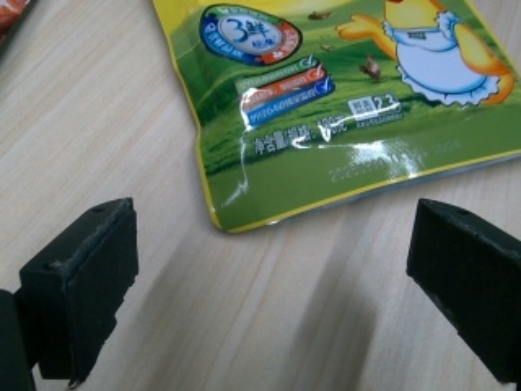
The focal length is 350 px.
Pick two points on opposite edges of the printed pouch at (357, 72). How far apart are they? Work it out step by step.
True span ≈ 13.0 cm
Edge pixels: (196, 116), (492, 37)
Apparent span = √((492 - 196)² + (116 - 37)²) = 306 px
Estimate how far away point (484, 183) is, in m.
0.140
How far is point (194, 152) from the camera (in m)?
0.138
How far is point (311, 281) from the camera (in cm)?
11.9
